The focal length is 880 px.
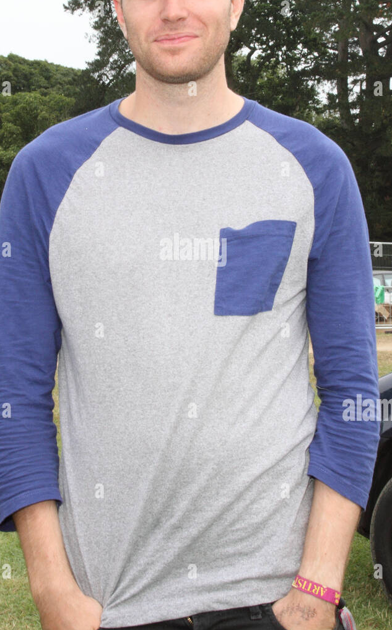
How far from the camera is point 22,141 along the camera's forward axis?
3711 cm

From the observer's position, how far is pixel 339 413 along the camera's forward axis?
1.90m

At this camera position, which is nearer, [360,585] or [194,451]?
[194,451]

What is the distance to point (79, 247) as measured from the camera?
1.82m

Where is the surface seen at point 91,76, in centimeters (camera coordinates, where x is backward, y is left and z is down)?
(-3732, 447, -1019)

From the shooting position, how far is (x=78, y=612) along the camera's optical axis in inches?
68.9

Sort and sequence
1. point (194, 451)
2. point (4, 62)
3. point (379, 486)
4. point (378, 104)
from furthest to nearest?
point (4, 62) > point (378, 104) > point (379, 486) > point (194, 451)

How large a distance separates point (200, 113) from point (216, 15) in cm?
22

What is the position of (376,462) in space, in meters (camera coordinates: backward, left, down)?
(-4.20, -0.85, 0.70)

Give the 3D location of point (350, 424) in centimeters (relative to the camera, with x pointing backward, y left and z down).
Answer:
(-189, -33, 23)

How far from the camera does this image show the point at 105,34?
37155mm

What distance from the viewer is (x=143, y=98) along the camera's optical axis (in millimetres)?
1957

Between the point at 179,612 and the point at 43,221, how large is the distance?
2.74ft

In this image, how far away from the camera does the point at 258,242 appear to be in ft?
6.02

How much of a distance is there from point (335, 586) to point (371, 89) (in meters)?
35.3

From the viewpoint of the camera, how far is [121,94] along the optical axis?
36.6 metres

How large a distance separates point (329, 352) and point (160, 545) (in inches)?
21.6

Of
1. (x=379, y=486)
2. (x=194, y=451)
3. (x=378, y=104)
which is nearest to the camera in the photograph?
(x=194, y=451)

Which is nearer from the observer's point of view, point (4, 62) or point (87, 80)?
point (87, 80)

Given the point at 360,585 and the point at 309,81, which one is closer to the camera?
the point at 360,585

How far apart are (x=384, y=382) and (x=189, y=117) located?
2.57m

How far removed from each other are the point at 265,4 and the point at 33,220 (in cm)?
3614

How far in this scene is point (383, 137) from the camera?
3545cm
